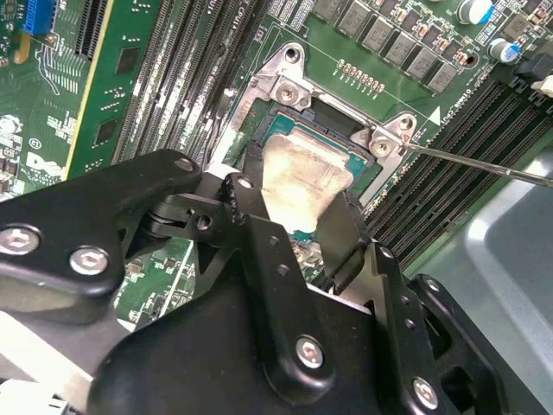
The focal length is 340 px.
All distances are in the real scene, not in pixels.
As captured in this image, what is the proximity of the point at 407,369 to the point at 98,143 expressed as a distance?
0.412ft

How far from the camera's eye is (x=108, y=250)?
0.065 m

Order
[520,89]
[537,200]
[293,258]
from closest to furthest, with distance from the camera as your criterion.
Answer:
[293,258] < [520,89] < [537,200]

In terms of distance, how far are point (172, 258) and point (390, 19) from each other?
0.501 ft

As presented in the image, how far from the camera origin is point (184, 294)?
0.205 m

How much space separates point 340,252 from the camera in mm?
134

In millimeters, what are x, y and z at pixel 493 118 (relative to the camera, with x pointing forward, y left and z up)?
(141, -91, 37)

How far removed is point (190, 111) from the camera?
142 millimetres

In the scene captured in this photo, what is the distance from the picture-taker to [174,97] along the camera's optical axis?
0.138 metres

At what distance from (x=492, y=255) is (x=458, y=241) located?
0.063 ft

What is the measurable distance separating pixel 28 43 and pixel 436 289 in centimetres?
16.8

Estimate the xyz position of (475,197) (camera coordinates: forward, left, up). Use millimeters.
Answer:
(164, -97, 4)

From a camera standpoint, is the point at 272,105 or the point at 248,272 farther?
the point at 272,105

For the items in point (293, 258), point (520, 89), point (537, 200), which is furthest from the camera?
point (537, 200)

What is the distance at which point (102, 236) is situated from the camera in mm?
67

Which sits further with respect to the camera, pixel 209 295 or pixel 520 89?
pixel 520 89

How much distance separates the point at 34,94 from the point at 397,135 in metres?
0.152

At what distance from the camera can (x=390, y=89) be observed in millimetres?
137

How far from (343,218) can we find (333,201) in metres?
0.015

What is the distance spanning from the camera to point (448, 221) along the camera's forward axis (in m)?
0.172

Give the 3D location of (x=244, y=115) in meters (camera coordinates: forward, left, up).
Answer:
(0.143, 0.013, 0.038)

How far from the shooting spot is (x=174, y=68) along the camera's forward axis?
0.132 meters

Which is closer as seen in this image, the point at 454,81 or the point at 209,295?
the point at 209,295
